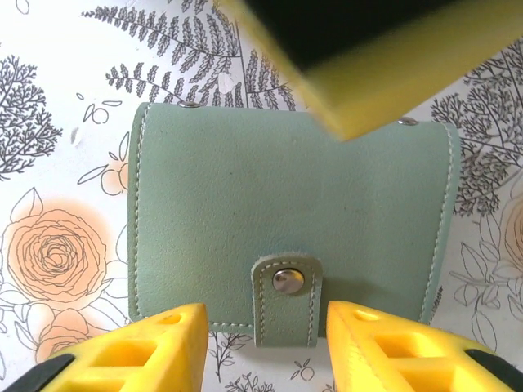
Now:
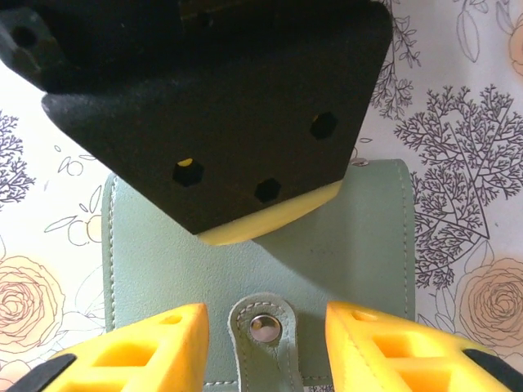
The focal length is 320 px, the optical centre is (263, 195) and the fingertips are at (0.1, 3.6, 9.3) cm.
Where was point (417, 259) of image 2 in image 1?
[460, 188]
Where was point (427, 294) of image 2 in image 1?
[471, 222]
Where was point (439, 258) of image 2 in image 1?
[483, 184]
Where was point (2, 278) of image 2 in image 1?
[44, 232]
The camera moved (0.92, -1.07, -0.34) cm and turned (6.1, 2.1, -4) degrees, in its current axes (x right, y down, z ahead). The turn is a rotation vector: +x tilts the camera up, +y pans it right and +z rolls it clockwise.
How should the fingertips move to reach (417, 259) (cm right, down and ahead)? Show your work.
In image 1: (460, 188)
Lens distortion: small
Without the rotation = (460, 188) rotated by (-6.1, -2.1, 4) degrees = (444, 235)
Parallax in x = 444 - 417 = 27 px
Pixels from centre = 444 - 263 = 181 px
Depth = (focal length * move right - pixels from centre * move ahead) / parallax = (320 * 0.92 - 181 * (-0.34)) / 27 = (294.4 - (-61.54)) / 27 = 355.94 / 27 = 13.2 cm
Right of the camera = (x - centre x) * depth / focal length = (417 - 263) * 13.2 / 320 = 6.4 cm
Down from the camera = (y - centre y) * depth / focal length = (259 - 195) * 13.2 / 320 = 2.6 cm
Offset = (right, down, depth) - fingertips = (6.4, 2.6, 13.2) - (0.1, 3.6, 9.3) = (6.3, -1.0, 3.9) cm
Between the fingers? no
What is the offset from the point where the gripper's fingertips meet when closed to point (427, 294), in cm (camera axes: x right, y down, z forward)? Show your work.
In image 1: (471, 222)
Lens distortion: small
Without the rotation = (471, 222) rotated by (-6.1, -2.1, 4) degrees = (455, 270)
Parallax in x = 455 - 427 = 28 px
Pixels from centre = 455 - 263 = 192 px
Depth = (focal length * move right - pixels from centre * move ahead) / parallax = (320 * 0.92 - 192 * (-0.34)) / 28 = (294.4 - (-65.28)) / 28 = 359.68 / 28 = 12.8 cm
Right of the camera = (x - centre x) * depth / focal length = (427 - 263) * 12.8 / 320 = 6.6 cm
Down from the camera = (y - centre y) * depth / focal length = (294 - 195) * 12.8 / 320 = 4.0 cm
Offset = (right, down, depth) - fingertips = (6.6, 4.0, 12.8) - (0.1, 3.6, 9.3) = (6.5, 0.4, 3.5) cm
Between the fingers? no
